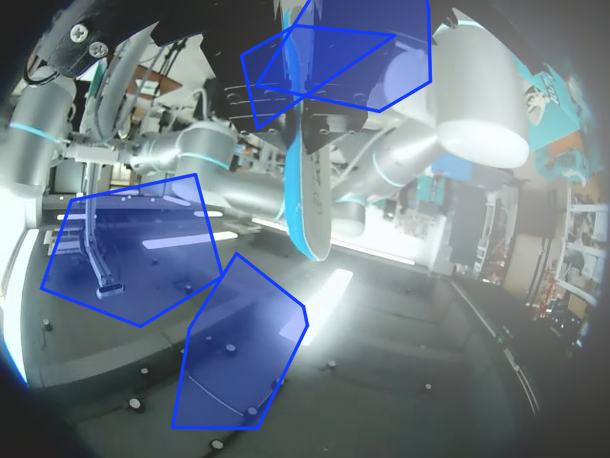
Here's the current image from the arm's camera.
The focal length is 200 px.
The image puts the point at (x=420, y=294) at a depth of 4.0 meters.
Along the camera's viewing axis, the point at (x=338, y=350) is 2.2 meters out.
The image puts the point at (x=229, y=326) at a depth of 2.1 meters.
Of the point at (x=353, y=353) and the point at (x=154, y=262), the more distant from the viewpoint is the point at (x=154, y=262).
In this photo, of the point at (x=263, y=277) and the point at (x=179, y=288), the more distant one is the point at (x=263, y=277).
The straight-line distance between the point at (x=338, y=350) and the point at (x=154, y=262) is 3.4 meters.
